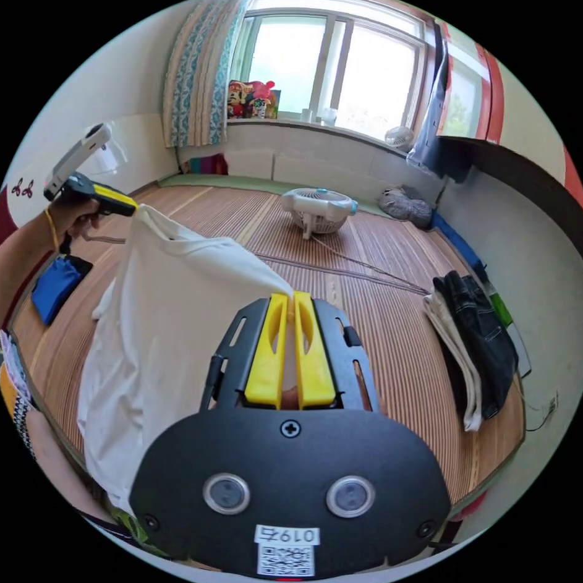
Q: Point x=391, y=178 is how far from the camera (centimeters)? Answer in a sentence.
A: In camera coordinates, point x=391, y=178 has a depth of 114.5cm.
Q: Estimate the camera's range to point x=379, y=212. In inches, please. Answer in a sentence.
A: Seen from the camera, point x=379, y=212 lies at a depth of 43.8in.
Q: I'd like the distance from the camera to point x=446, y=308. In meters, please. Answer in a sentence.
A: Along the camera's viewing axis, point x=446, y=308 is 0.384m out.
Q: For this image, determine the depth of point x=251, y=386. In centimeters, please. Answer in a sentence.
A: Point x=251, y=386 appears at a camera distance of 6.2cm.
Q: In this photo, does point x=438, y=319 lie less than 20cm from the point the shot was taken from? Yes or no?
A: No
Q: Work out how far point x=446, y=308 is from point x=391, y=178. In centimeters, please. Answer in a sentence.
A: The direct distance between point x=446, y=308 and point x=391, y=178 works out to 131.6cm.
